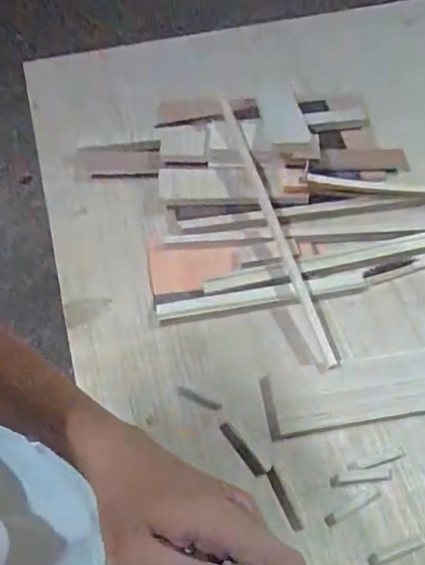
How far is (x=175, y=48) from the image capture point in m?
1.225

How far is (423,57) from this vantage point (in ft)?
3.307

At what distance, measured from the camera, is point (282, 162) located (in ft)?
2.864

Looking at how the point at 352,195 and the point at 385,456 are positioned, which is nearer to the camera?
the point at 385,456

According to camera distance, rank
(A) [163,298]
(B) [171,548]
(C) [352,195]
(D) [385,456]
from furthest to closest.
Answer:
(C) [352,195] → (A) [163,298] → (D) [385,456] → (B) [171,548]

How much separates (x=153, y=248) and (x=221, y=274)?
126mm

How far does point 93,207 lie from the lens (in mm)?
909

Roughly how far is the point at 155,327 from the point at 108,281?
0.392 feet

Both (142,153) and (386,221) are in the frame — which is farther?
(142,153)

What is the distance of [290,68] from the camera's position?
44.31 inches

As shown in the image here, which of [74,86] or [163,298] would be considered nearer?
[163,298]

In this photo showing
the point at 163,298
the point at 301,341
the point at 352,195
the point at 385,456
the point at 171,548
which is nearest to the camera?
the point at 171,548

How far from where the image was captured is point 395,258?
2.621ft

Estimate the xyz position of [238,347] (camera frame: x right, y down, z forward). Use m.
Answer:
(0.041, 0.100, 0.707)

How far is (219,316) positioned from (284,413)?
19.4 cm

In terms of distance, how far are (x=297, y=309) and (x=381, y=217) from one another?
25.5 centimetres

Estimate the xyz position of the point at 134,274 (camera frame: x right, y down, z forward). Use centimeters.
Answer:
(-12.5, -0.7, 81.3)

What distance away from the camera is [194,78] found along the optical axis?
1.276 m

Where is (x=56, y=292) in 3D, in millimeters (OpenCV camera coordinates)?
(-255, 24, 820)

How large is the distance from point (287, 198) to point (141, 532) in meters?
0.742

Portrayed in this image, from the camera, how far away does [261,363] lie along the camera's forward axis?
0.685 meters

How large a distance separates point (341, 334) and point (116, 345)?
0.349 meters

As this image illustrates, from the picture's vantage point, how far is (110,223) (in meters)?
0.883
